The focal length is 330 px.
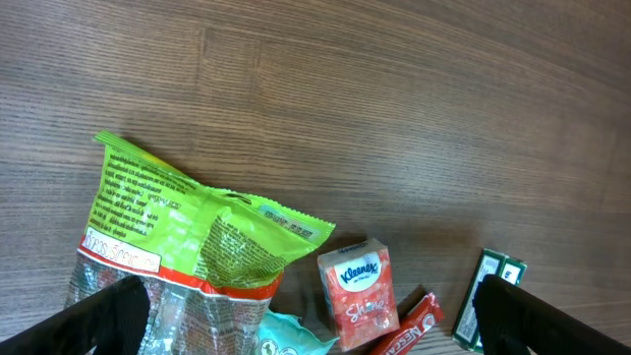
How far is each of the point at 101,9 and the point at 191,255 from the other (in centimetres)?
15.3

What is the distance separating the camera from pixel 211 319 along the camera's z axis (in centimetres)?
18.7

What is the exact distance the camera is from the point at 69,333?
0.216 ft

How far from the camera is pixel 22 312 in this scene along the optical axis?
19.3cm

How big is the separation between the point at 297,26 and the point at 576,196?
1.223ft

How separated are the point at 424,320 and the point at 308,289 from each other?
0.384 ft

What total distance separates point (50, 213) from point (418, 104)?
0.902 feet

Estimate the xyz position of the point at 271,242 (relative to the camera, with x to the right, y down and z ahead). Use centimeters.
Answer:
(-2.7, 4.0, 20.3)

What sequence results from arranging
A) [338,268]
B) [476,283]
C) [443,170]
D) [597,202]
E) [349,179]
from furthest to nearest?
[597,202] > [476,283] > [443,170] > [349,179] > [338,268]

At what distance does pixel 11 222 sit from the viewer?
0.186 metres

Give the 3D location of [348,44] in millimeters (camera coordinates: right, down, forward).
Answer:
(25, -102, 252)

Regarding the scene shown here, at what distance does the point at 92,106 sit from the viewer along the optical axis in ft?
0.639

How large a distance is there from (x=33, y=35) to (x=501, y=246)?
41.5 centimetres

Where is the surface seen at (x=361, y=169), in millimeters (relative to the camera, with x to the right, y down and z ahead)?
(38, -7, 269)

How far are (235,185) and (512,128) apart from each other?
277 mm

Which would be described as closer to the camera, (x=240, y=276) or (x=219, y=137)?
(x=240, y=276)

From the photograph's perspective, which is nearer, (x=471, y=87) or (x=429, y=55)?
(x=429, y=55)

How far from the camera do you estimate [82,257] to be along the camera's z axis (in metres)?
0.187

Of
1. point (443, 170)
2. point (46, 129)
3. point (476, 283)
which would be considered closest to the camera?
point (46, 129)

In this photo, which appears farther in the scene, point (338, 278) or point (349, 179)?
point (349, 179)

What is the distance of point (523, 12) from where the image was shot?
1.042 ft

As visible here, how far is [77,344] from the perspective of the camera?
0.068 meters

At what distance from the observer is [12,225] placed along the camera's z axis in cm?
18.7
